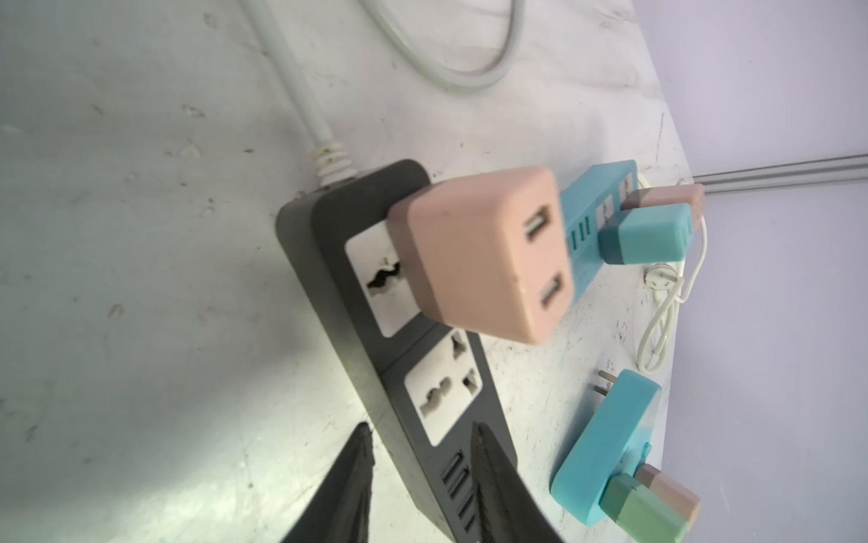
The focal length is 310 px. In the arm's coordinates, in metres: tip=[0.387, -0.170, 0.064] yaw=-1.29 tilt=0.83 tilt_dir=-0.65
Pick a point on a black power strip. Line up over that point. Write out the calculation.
Black power strip: pixel (321, 219)
Spot straight below the gripper: (386, 418)
Gap right in the picture ≈ -0.026 m
Gap up in the picture ≈ 0.064 m
Picture right, in the arm's axes = (cos(yaw), sin(yaw)) = (cos(-1.29), sin(-1.29)) = (0.277, -0.961)
Picture up, in the arm's axes = (-sin(yaw), cos(yaw)) = (0.961, 0.277)
Move = gap right × picture right + gap up × picture up = -0.026 × (0.277, -0.961) + 0.064 × (0.961, 0.277) = (0.054, 0.043) m
New position = tip + move = (0.387, -0.170) + (0.054, 0.043) = (0.441, -0.127) m
Distance to move = √(0.054² + 0.043²) = 0.069 m
Already lined up (within 0.02 m)? 0.069 ≥ 0.02, so no
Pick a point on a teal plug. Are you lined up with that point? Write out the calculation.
Teal plug: pixel (646, 234)
Spot straight below the gripper: (386, 418)
Gap right in the picture ≈ 0.173 m
Gap up in the picture ≈ 0.070 m
Picture right, in the arm's axes = (cos(yaw), sin(yaw)) = (cos(-1.29), sin(-1.29)) = (0.277, -0.961)
Picture up, in the arm's axes = (-sin(yaw), cos(yaw)) = (0.961, 0.277)
Move = gap right × picture right + gap up × picture up = 0.173 × (0.277, -0.961) + 0.070 × (0.961, 0.277) = (0.115, -0.147) m
New position = tip + move = (0.387, -0.170) + (0.115, -0.147) = (0.502, -0.317) m
Distance to move = √(0.115² + (-0.147)²) = 0.187 m
Lined up (within 0.02 m)? 0.187 ≥ 0.02, so no
